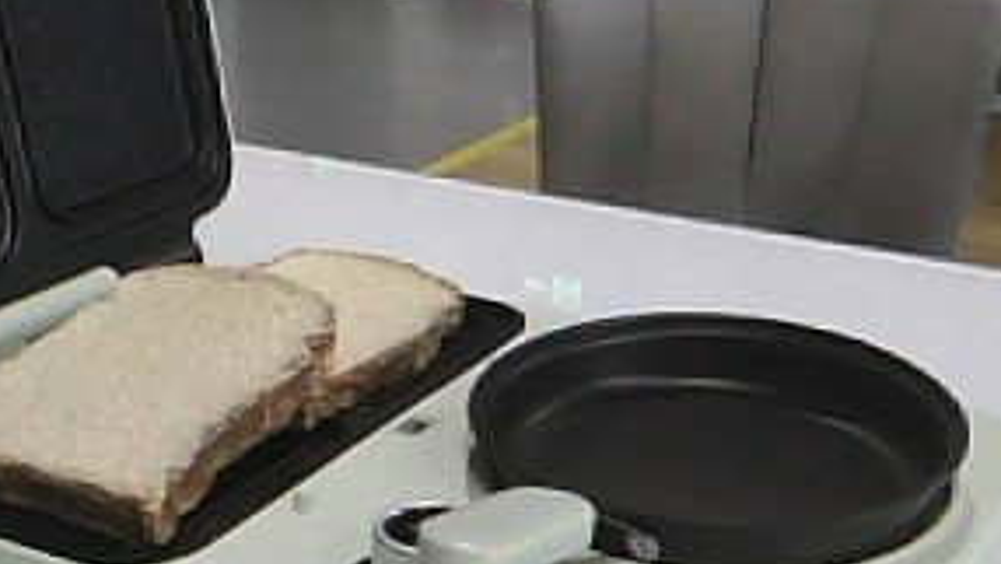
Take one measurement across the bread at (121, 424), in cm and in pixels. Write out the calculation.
Actual size ≈ 13.2 cm
Endpoints: (4, 499), (321, 298)
Size in pixels = √((321 - 4)² + (499 - 298)²) = 375 px
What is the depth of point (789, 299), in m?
0.882
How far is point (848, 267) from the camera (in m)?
0.927
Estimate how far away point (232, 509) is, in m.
0.537
